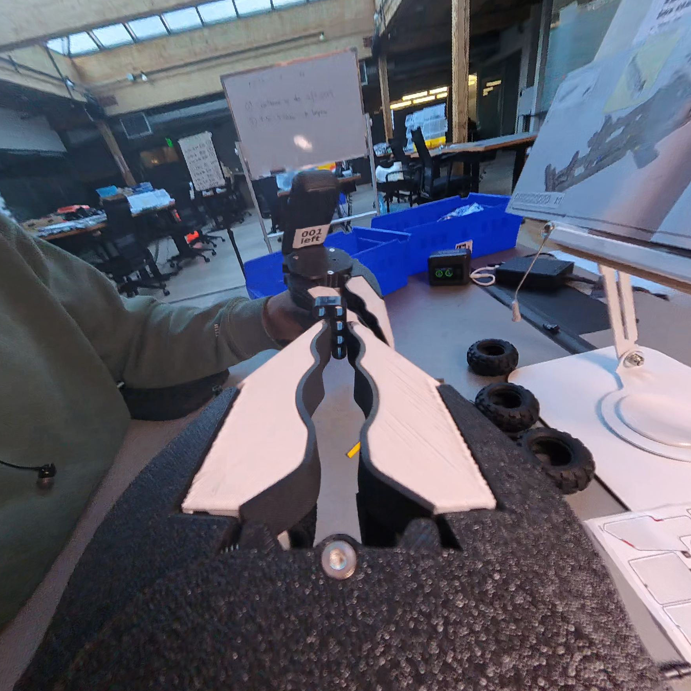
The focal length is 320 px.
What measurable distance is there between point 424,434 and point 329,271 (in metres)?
0.27

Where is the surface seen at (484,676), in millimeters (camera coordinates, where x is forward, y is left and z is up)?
(39, -18, -42)

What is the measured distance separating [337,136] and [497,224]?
208.8cm

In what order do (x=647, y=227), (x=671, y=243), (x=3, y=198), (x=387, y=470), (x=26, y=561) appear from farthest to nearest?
1. (x=3, y=198)
2. (x=26, y=561)
3. (x=647, y=227)
4. (x=671, y=243)
5. (x=387, y=470)

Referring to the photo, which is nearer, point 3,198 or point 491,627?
point 491,627

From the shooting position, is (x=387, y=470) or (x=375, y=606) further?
(x=387, y=470)

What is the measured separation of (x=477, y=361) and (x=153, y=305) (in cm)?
44.5

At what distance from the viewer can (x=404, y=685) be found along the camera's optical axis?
38 mm

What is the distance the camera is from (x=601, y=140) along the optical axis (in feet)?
0.83

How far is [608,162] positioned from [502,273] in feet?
1.14

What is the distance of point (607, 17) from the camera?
13.016 feet

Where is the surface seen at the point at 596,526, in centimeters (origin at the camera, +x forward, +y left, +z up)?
(21.9, -17.5, -12.7)

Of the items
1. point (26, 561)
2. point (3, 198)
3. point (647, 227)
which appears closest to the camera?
point (647, 227)

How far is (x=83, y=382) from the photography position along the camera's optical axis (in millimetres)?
367

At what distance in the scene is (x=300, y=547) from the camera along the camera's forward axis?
241 mm

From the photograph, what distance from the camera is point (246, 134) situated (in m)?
2.23

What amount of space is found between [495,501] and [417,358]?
37.8cm

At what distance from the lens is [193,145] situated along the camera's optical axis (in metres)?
2.21

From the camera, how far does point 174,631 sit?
0.04 m

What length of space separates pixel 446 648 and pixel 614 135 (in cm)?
33.4

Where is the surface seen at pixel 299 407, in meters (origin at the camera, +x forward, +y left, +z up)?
(0.087, 0.013, -0.017)

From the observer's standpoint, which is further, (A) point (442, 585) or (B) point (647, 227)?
(B) point (647, 227)

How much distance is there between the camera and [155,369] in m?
0.43
